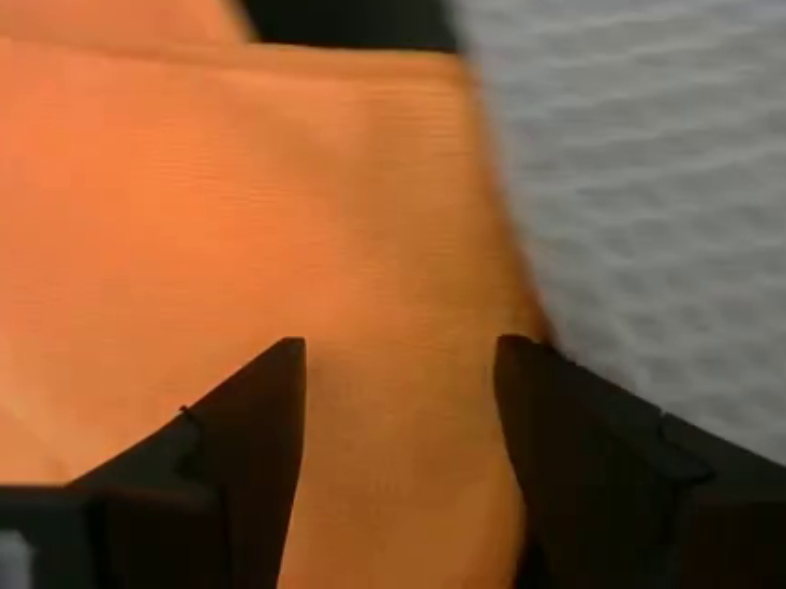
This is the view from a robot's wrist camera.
The orange towel at [88, 199] is fixed in place. Closer to the camera or farther from it: which way does the cloth at [703, 49] have to go to reach it? farther
Is the cloth at [703, 49] sitting left or right of the orange towel at [88, 199] in the photo? right
Tell me if the cloth at [703, 49] is up or down from the orange towel at [88, 199] in this photo. up
